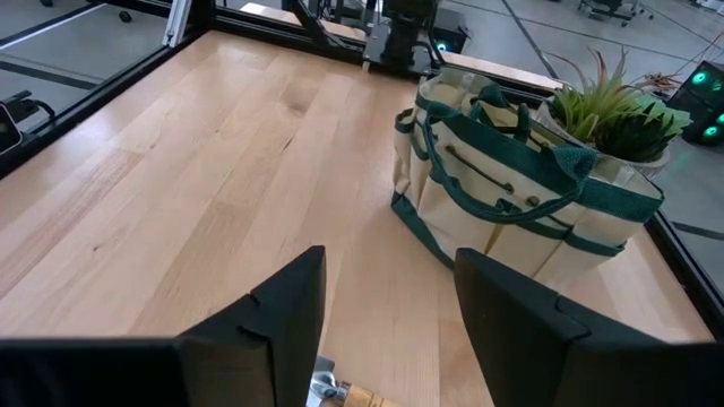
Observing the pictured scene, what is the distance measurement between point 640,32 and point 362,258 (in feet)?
17.852

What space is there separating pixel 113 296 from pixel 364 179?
271mm

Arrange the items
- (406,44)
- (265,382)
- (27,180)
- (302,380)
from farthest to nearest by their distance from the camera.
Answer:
(406,44) > (27,180) > (302,380) > (265,382)

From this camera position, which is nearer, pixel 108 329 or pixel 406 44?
pixel 108 329

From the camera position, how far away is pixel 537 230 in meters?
0.276

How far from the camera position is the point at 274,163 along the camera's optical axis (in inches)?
16.84

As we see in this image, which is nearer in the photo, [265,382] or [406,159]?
[265,382]

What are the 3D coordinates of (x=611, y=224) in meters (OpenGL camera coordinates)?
(0.175, -0.015, -0.255)

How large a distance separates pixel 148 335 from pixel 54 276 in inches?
3.66

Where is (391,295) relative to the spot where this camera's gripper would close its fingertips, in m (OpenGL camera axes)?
(0.018, -0.064, -0.220)

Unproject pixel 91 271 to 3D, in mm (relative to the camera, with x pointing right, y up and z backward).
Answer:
(-213, -54, -289)

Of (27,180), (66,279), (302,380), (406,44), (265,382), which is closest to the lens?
(265,382)

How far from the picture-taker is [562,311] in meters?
0.068

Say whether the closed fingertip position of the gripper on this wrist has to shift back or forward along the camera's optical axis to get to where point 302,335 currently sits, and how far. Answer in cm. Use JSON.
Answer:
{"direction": "back", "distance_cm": 3.1}

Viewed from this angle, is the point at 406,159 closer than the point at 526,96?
Yes

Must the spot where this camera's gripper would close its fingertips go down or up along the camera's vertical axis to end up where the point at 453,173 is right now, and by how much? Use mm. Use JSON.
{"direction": "up", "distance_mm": 44}

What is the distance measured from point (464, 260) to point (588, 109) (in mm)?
331

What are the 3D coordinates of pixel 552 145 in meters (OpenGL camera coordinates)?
(0.134, 0.041, -0.256)

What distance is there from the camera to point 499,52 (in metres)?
3.092

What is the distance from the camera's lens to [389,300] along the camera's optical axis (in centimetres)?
32.5

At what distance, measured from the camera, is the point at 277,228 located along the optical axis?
35.8cm

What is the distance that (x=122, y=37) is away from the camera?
2.225 metres

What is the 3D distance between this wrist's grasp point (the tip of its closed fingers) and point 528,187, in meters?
0.189

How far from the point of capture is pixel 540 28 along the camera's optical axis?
3838 mm

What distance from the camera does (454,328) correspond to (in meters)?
0.317

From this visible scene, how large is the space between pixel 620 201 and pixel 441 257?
159mm

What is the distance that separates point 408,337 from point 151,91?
1.477 ft
